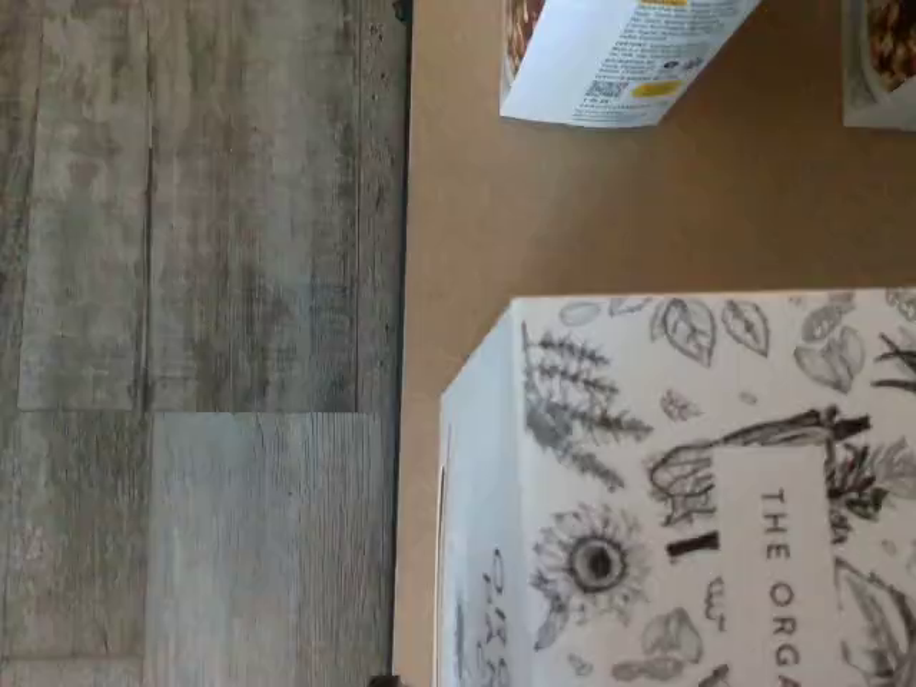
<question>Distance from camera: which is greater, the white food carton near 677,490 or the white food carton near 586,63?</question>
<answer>white food carton near 586,63</answer>
